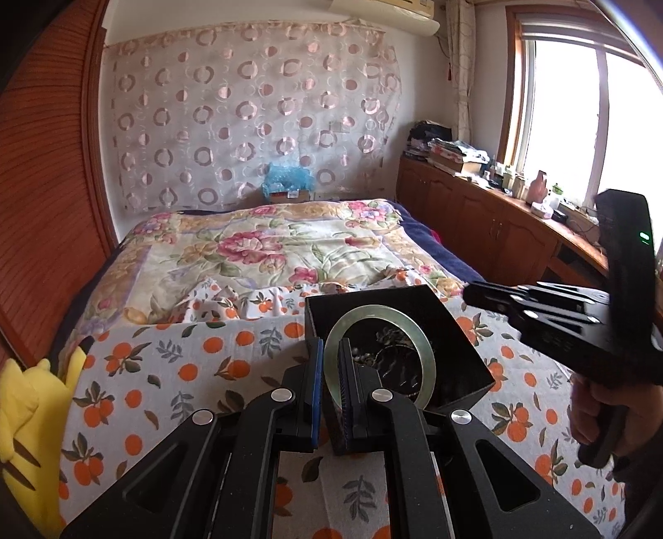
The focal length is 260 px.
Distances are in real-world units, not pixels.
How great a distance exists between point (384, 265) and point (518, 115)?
1.68 metres

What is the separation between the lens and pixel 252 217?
3.814ft

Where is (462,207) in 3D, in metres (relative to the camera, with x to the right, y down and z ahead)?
(0.857, -0.488, 1.458)

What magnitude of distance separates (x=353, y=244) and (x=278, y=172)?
3.720ft

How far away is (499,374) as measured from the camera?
8.85 inches

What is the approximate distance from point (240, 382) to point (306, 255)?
0.75m

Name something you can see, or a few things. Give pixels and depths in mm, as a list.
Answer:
- black box (449, 352): 212 mm

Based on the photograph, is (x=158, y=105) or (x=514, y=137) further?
(x=514, y=137)

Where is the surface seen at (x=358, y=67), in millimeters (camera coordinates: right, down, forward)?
(204, -1624, 1412)

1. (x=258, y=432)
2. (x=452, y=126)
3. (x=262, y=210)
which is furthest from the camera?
(x=452, y=126)

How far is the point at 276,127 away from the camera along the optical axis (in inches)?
62.78

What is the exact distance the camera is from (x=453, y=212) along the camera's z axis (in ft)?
5.08

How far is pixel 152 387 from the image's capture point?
184mm

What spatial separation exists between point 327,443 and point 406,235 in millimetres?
1104

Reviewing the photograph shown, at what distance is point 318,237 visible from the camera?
41.48 inches

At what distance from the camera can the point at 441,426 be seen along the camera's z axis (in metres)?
0.07

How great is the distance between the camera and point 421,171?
1777mm

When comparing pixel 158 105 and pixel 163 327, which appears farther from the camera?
pixel 158 105
